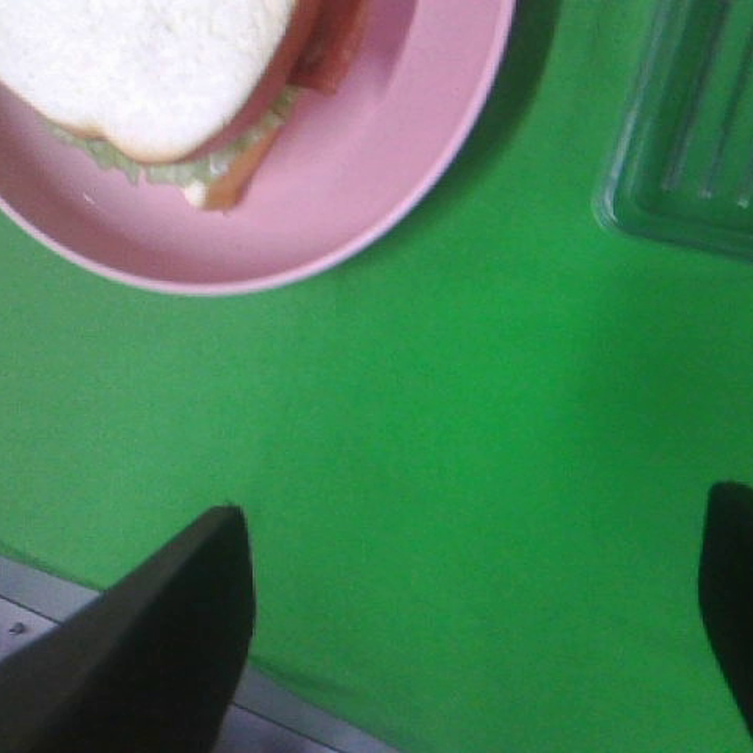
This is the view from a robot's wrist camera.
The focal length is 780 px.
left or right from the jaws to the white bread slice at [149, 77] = left
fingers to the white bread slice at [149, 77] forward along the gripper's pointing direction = 15 centimeters
